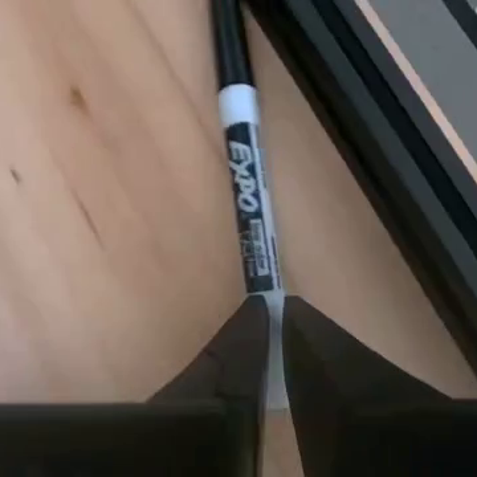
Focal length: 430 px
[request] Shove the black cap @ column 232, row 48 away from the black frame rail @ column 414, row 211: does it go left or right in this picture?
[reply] left
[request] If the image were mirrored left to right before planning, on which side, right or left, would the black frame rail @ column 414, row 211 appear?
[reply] left
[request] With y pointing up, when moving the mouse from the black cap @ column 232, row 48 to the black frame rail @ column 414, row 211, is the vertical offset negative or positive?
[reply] negative
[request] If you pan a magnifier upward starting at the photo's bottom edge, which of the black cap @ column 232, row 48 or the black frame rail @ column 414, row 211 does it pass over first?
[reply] the black frame rail
